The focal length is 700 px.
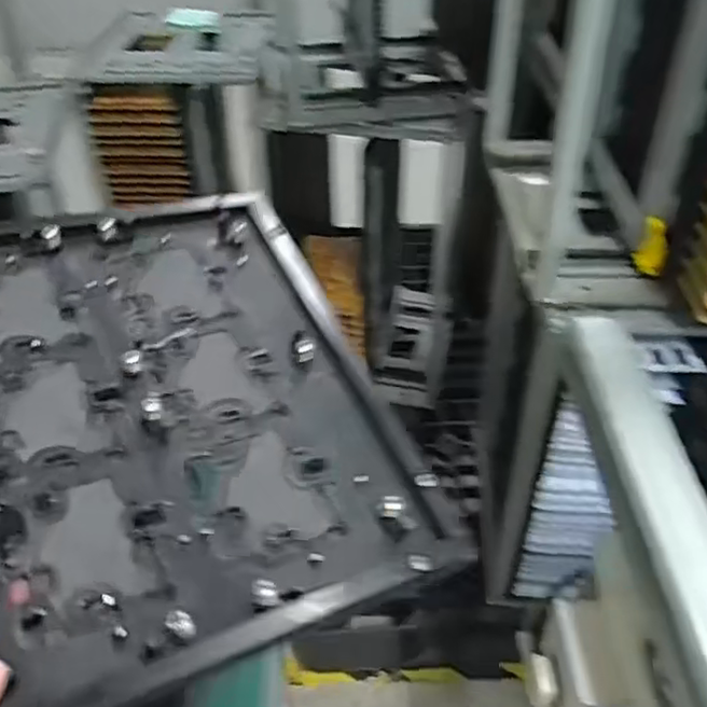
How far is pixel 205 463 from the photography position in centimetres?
33.3

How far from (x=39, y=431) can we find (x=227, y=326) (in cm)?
11.4

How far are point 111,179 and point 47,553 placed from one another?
956 millimetres

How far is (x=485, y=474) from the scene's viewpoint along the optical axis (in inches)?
46.59

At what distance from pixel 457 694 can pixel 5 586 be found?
913 mm

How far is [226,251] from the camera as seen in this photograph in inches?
17.02

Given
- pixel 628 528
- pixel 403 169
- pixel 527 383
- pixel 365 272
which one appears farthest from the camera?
pixel 403 169

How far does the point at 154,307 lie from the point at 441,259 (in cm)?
77.6

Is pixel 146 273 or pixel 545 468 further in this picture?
pixel 545 468

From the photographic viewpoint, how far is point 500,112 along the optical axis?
0.869m

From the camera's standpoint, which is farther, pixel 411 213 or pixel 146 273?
pixel 411 213

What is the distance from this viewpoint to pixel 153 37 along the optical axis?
1147mm

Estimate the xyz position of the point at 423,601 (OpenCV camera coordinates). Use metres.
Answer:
(0.105, 0.376, 1.057)

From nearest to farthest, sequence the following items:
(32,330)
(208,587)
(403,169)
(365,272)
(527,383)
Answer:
1. (208,587)
2. (32,330)
3. (527,383)
4. (365,272)
5. (403,169)

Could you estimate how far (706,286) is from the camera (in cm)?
61.6

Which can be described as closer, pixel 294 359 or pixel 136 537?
pixel 136 537

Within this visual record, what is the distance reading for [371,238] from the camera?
114.7 centimetres

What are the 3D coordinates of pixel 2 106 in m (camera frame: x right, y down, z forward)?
(-0.513, -0.362, 1.024)

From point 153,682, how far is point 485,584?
863mm

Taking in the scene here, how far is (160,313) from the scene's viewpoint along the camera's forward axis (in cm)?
38.6

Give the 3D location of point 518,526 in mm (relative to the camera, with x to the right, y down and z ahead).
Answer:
(213, 223, 902)

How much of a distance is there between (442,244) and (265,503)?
82.6 cm

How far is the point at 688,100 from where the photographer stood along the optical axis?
612 mm
